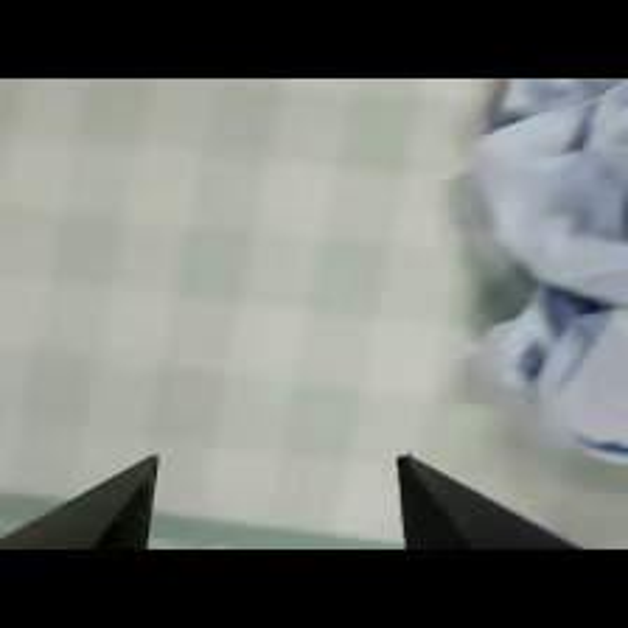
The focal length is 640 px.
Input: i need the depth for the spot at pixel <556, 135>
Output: Approx. 35.2 cm.
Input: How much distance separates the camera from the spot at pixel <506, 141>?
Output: Approx. 35.5 cm.
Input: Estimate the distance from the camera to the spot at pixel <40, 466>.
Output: Approx. 38.4 cm.
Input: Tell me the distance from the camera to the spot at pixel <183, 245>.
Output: Approx. 38.8 cm.
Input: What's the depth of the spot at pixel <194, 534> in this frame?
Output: Approx. 37.5 cm.
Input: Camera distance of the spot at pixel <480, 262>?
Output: Approx. 37.2 cm.
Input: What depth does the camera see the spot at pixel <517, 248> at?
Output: Approx. 35.8 cm.
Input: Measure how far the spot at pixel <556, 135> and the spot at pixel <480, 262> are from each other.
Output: Approx. 7.7 cm.
